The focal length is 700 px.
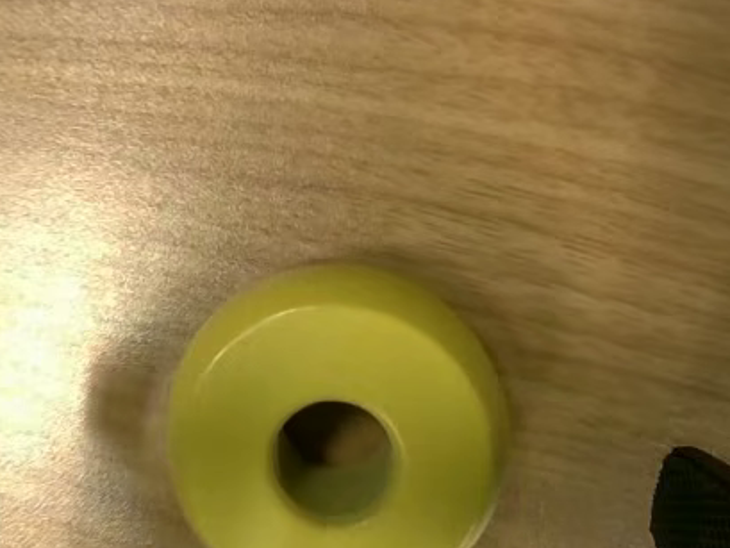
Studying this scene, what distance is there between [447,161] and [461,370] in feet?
0.11

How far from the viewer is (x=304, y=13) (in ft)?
0.34

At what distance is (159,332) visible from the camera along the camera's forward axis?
0.360ft

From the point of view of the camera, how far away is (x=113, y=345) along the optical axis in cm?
11.0

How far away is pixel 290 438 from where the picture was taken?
112mm

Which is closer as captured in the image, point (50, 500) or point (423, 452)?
point (423, 452)

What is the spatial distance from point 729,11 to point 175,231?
0.09 m

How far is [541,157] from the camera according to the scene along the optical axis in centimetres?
10.6

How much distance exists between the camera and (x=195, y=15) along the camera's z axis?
10.2cm

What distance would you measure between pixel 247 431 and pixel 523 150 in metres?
0.06

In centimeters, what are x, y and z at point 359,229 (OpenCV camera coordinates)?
(-0.1, -0.7, 10.7)

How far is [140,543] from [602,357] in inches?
3.18

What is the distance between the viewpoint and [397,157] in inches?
4.16

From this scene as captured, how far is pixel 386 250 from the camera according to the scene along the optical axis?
108mm

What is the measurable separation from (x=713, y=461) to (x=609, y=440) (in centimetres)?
2.5

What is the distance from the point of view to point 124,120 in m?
0.10

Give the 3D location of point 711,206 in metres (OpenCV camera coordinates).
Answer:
(0.052, -0.010, 0.107)

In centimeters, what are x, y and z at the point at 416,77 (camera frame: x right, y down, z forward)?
(0.8, -3.0, 10.4)

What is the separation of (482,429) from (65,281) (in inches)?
2.68
